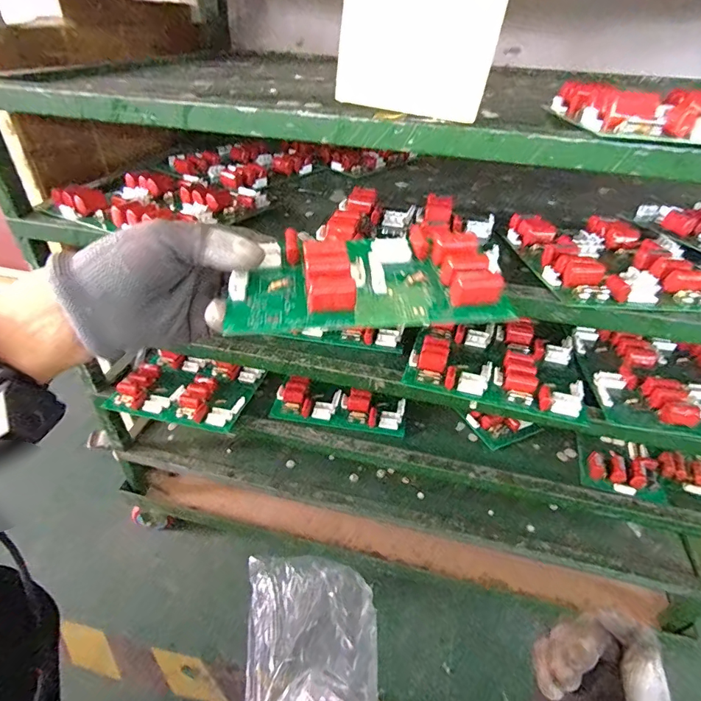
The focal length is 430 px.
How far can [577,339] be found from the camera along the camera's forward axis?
19.98 inches

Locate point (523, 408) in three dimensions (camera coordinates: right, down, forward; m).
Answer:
(0.169, 0.056, 0.414)

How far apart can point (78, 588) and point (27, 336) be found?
671 mm

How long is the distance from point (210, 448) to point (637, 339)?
602 mm

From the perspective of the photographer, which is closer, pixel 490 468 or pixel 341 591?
pixel 490 468

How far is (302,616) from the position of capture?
62.2 centimetres

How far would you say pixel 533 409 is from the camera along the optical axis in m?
0.410

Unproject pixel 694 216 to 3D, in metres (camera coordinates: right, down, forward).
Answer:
(0.359, -0.140, 0.445)

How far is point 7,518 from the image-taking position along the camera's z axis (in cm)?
80.7

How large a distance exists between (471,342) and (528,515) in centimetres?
28.9

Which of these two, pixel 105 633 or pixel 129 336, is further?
pixel 105 633

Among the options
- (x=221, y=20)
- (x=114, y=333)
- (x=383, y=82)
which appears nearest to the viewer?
(x=114, y=333)

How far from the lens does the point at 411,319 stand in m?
0.259

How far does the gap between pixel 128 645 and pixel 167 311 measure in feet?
2.147

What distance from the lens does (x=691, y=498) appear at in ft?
1.625

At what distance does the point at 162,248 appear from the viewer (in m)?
0.248

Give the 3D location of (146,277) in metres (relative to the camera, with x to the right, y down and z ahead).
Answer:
(-0.120, -0.043, 0.249)

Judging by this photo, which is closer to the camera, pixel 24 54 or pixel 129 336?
pixel 129 336

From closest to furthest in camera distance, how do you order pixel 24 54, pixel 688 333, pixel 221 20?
pixel 688 333, pixel 24 54, pixel 221 20

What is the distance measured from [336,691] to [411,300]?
516 millimetres

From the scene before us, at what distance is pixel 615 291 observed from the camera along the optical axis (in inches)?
13.35

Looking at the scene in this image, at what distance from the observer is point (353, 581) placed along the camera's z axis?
70.6 cm

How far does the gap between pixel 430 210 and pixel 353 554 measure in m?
0.507
